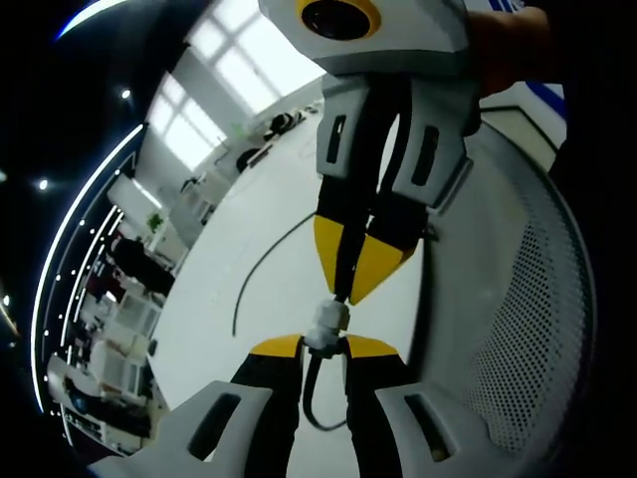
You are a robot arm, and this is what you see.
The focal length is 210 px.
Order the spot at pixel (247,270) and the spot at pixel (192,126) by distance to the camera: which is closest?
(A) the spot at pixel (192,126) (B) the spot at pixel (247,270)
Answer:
B
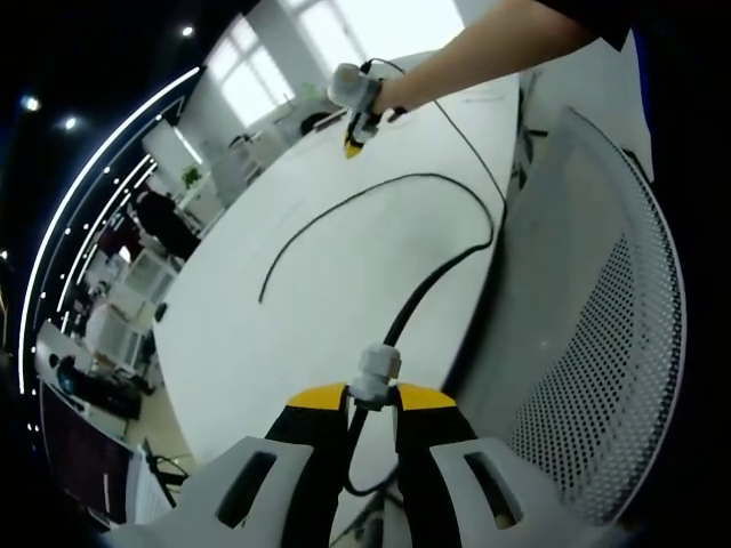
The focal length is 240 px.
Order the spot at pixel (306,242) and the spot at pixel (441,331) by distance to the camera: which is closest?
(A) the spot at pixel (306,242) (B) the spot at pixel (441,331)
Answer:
B
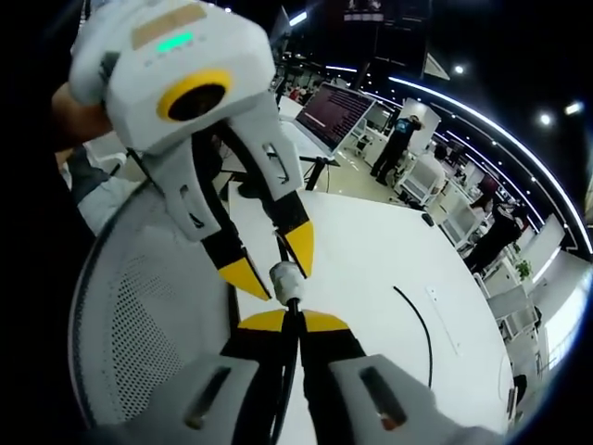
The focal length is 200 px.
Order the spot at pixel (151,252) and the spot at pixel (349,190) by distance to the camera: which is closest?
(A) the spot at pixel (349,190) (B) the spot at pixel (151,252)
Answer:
B
